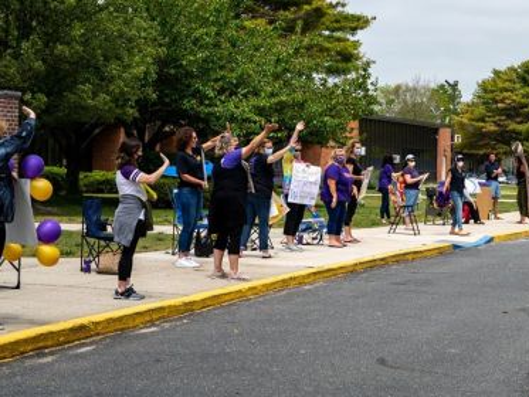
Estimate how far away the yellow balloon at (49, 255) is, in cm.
866.4
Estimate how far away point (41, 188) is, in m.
8.852
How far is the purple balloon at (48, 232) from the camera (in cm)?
873.4
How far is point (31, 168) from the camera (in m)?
8.750
